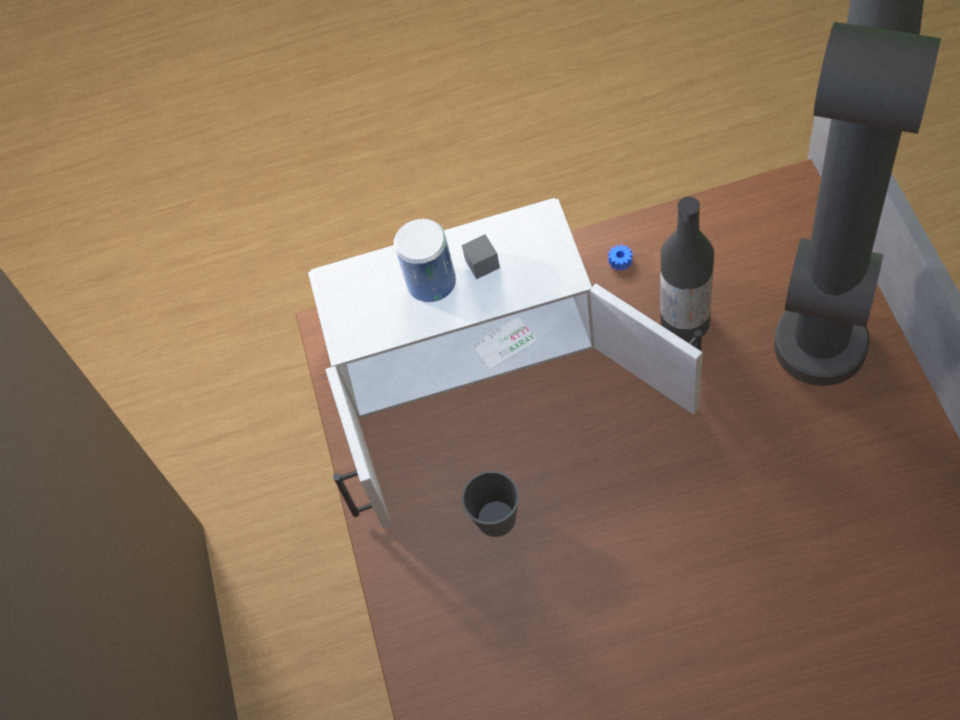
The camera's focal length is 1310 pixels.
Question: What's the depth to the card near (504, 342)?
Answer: Approximately 6.7 feet.

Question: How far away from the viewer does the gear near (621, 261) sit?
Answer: Approximately 6.8 feet.

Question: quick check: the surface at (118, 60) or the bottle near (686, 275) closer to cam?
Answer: The bottle near (686, 275).

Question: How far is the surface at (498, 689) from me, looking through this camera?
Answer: Approximately 5.8 feet.

